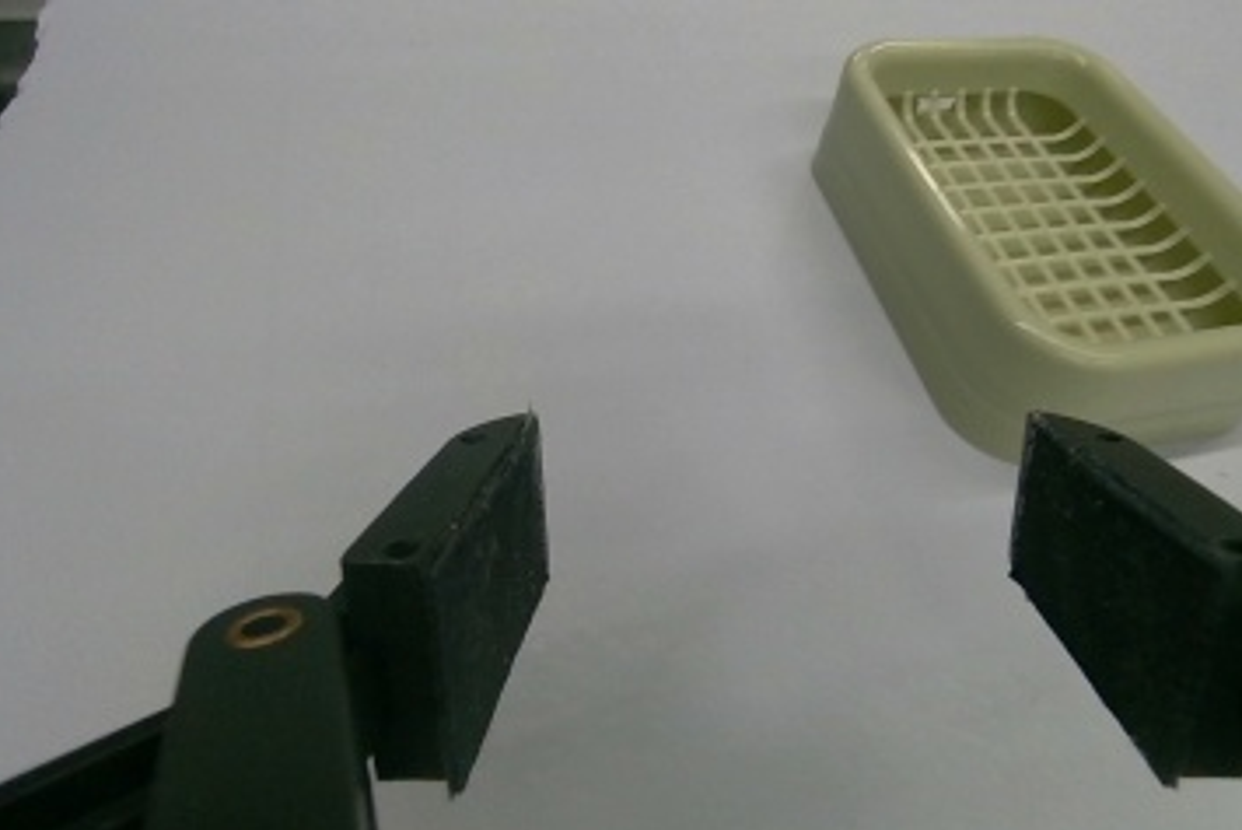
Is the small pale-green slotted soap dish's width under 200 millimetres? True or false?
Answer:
true
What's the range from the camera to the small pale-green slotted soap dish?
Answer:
181 millimetres
